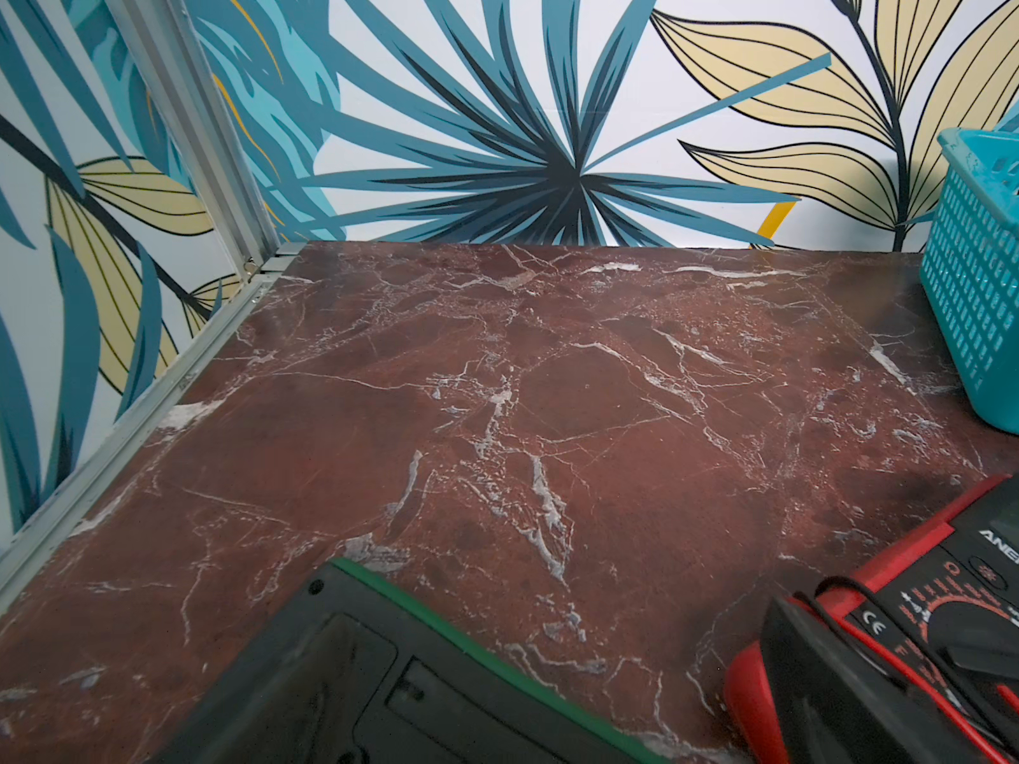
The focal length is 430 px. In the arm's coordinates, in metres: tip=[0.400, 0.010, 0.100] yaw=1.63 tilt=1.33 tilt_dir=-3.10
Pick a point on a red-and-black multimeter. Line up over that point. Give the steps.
Red-and-black multimeter: at (1006, 627)
Spot straight below the gripper: (548, 699)
Offset right in the image ≈ 0.163 m
Offset up in the image ≈ 0.021 m
Image right, in the arm's axes = (cos(yaw), sin(yaw)) = (cos(1.63), sin(1.63)) = (-0.059, 0.998)
Image up, in the arm's axes = (-sin(yaw), cos(yaw)) = (-0.998, -0.059)
Move = offset right × image right + offset up × image up = 0.163 × (-0.059, 0.998) + 0.021 × (-0.998, -0.059) = (-0.031, 0.161) m
Target = tip + move = (0.400, 0.010) + (-0.031, 0.161) = (0.369, 0.171) m
Length of the move = √((-0.031)² + 0.161²) = 0.164 m
Already lined up (within 0.02 m)? 0.164 ≥ 0.02, so no
